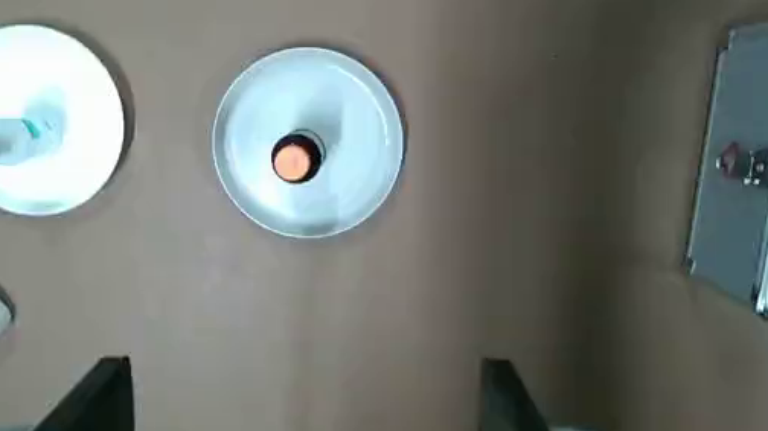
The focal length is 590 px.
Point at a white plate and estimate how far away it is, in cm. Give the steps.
Location: (319, 92)
Opposite edges: (212, 142), (403, 142)
Size in the image = 403 - 212 = 191 px
Actual size ~ 18.5 cm
Depth = focal length * actual size / size in the image = 590 * 18.5 / 191 = 57.1 cm
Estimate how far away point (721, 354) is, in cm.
61.3
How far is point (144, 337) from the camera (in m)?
0.619
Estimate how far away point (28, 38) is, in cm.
56.6
